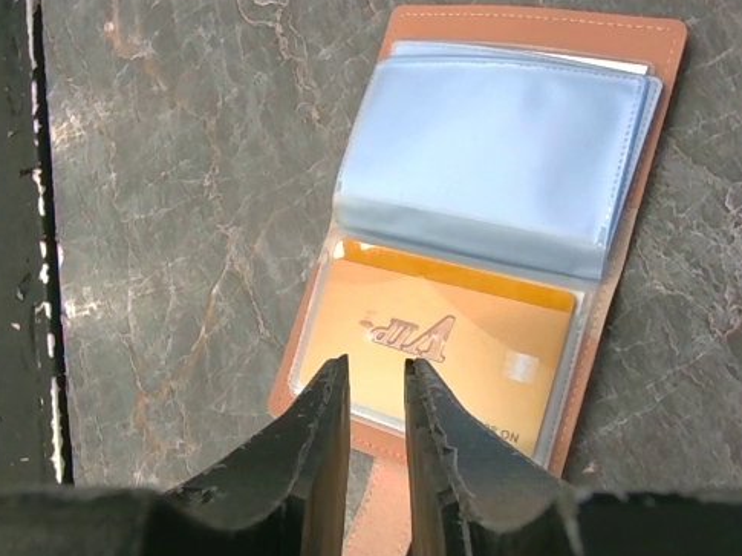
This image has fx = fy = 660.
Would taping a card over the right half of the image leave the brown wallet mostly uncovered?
no

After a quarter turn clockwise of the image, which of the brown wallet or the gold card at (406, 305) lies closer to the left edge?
the gold card

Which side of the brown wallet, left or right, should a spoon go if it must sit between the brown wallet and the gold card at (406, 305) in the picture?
left

